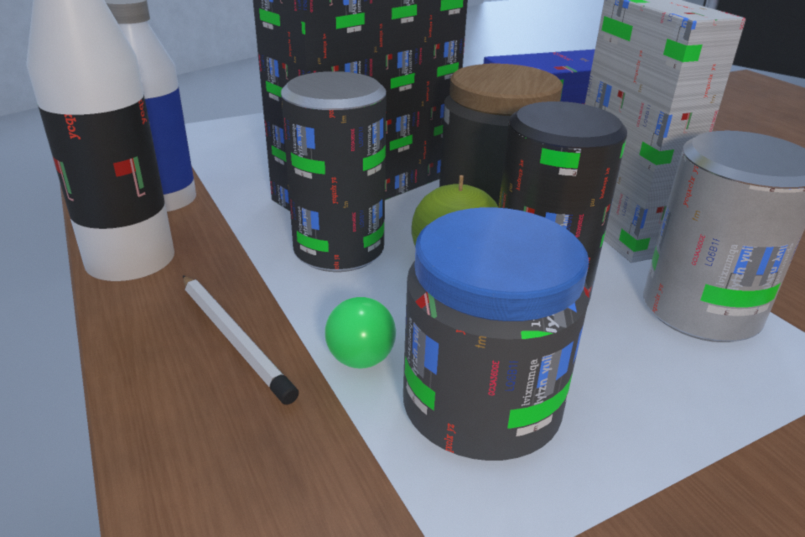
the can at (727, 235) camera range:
0.353 m
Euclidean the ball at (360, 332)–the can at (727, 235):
0.207 m
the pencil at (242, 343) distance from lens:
0.365 m
